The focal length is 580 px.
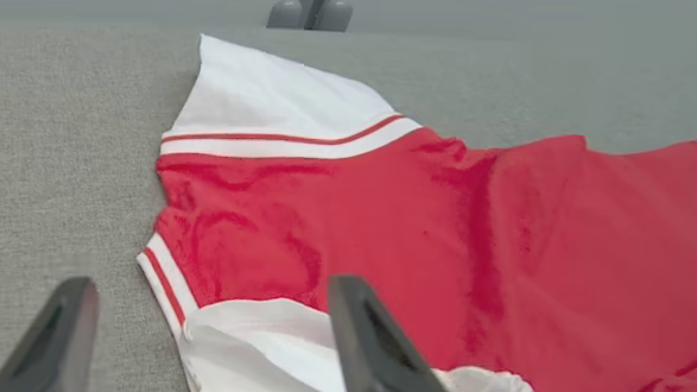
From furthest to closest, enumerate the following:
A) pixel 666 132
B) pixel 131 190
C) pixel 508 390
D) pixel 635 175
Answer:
pixel 666 132
pixel 635 175
pixel 131 190
pixel 508 390

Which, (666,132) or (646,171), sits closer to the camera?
(646,171)

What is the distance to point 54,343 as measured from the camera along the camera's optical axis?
0.08m

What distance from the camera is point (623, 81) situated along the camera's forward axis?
1.792 feet

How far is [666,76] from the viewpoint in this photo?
23.09 inches

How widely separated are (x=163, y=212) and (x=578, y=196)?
23.5 centimetres

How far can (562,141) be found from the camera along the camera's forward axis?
36.8cm

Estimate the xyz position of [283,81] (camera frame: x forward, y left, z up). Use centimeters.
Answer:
(33.2, 3.7, 6.3)

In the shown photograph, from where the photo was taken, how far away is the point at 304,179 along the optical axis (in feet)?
1.00

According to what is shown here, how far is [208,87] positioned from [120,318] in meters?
0.13

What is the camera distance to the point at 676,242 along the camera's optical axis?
1.234ft

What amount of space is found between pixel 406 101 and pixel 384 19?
1.452ft

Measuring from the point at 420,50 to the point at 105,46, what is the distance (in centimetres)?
23.7

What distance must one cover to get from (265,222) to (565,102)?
0.947 ft

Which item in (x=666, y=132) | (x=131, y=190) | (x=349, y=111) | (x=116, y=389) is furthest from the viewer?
(x=666, y=132)

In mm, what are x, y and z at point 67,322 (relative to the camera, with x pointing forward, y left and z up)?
(88, 46, -21)

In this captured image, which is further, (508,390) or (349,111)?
(349,111)

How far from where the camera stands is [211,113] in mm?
302

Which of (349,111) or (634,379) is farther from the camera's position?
(349,111)

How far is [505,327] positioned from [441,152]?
0.354 feet

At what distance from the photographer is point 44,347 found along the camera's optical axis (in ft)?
0.27

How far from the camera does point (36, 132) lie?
0.923 feet

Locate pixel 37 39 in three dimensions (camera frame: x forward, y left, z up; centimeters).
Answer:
(34.2, 19.1, 9.9)
